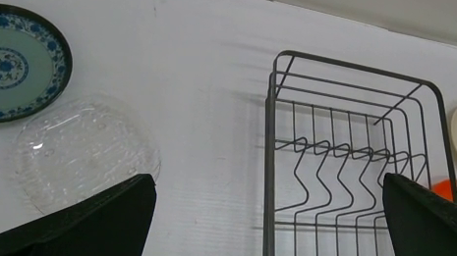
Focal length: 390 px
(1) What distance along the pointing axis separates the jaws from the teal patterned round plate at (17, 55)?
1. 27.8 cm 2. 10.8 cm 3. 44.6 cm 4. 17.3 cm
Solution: 1
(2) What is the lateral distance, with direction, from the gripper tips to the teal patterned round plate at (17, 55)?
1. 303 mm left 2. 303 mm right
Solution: 1
